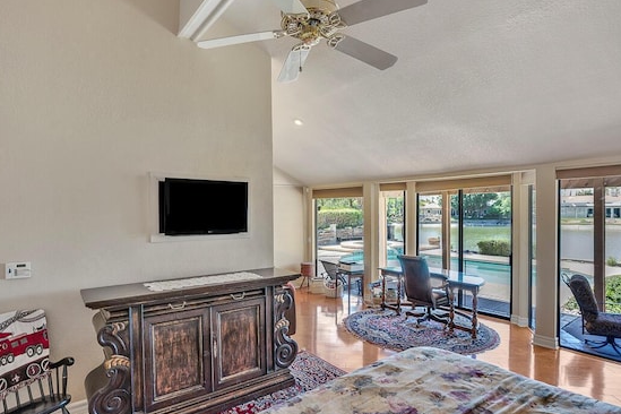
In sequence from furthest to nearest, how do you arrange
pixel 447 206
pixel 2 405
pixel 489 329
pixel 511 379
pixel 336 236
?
pixel 336 236 > pixel 447 206 > pixel 489 329 > pixel 2 405 > pixel 511 379

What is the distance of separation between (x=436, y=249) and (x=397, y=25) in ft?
14.0

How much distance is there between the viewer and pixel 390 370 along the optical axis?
183cm

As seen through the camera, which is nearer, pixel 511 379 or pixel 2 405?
pixel 511 379

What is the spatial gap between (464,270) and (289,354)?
381 cm

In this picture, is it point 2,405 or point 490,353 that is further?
point 490,353

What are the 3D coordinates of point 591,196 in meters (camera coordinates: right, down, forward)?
(3.35, -0.13, 4.18)

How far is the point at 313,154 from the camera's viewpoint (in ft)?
19.6

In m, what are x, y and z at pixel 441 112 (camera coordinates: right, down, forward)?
(1.43, -1.03, 3.75)

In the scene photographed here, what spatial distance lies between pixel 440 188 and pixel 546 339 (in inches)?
97.1

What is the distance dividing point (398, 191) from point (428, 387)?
5.02 m

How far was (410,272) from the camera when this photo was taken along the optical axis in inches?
184

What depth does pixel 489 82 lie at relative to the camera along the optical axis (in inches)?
121

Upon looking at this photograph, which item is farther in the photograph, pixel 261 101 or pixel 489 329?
pixel 489 329

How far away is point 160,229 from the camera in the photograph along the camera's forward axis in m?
2.84

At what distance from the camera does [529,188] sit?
4.95 meters

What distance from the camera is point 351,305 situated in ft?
19.5

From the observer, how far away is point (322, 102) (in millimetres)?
4223

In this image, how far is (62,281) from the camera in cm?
247

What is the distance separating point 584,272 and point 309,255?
481cm

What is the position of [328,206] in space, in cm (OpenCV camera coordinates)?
(39, -2, 758)

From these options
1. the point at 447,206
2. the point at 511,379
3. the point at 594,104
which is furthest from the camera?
the point at 447,206

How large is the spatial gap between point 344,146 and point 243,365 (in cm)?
352
